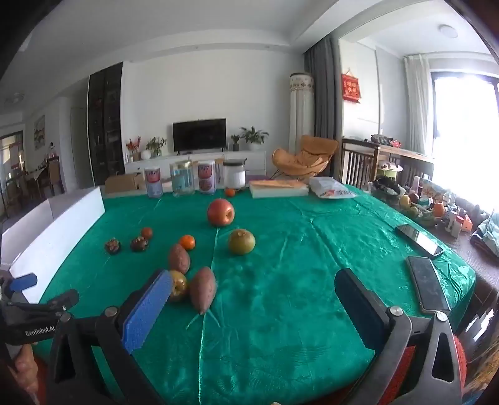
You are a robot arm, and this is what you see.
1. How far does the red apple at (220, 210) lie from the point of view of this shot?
about 48.8 cm
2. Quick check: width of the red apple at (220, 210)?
about 7.1 cm
